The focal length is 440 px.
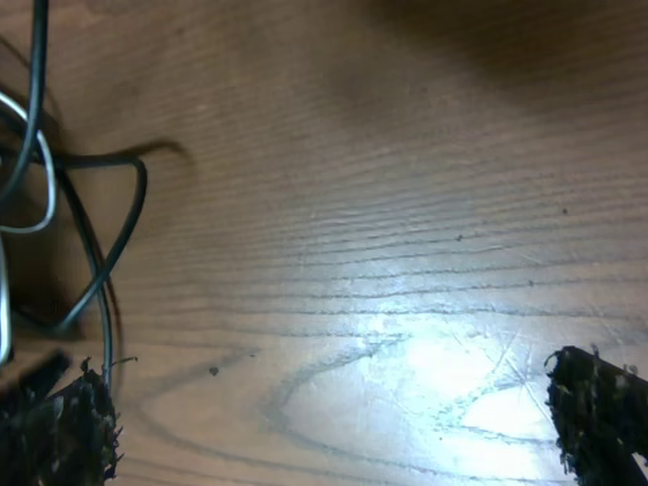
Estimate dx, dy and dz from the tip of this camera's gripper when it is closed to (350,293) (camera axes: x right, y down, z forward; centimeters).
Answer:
(1.4, -1.0, 11.7)

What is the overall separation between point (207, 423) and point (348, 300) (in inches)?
4.85

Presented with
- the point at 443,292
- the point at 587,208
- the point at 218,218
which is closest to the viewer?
the point at 587,208

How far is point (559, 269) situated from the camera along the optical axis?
183mm

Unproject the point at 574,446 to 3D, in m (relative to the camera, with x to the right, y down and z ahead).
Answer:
(0.045, 0.037, 0.079)

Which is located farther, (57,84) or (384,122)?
(57,84)

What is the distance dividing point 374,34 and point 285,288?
0.406ft

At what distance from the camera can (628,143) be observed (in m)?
0.165

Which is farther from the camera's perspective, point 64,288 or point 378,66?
point 64,288

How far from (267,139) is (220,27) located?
5.4 cm

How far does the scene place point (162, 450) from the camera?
0.277m

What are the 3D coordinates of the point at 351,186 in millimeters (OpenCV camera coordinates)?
(13, -25, 199)

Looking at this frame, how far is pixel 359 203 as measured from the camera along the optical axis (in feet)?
0.655

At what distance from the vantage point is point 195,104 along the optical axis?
211 mm

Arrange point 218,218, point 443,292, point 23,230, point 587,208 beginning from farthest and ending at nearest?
point 23,230, point 218,218, point 443,292, point 587,208

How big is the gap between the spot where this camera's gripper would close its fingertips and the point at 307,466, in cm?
17.7

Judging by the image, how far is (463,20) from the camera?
0.170m

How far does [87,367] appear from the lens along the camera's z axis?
0.912 ft

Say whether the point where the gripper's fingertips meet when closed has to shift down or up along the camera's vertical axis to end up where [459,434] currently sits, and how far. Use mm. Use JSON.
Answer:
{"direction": "down", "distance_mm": 59}

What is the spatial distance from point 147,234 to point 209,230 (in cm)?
3.9

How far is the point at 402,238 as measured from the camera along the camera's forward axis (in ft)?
0.651

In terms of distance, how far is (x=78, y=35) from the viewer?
0.719ft

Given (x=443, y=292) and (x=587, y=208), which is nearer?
(x=587, y=208)

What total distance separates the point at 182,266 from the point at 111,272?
4.9 cm

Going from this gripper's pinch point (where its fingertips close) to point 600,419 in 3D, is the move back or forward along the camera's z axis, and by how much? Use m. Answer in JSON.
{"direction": "back", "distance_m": 0.022}

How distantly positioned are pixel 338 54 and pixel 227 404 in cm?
19.5

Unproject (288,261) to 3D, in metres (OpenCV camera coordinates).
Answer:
(-0.018, 0.009, 0.218)
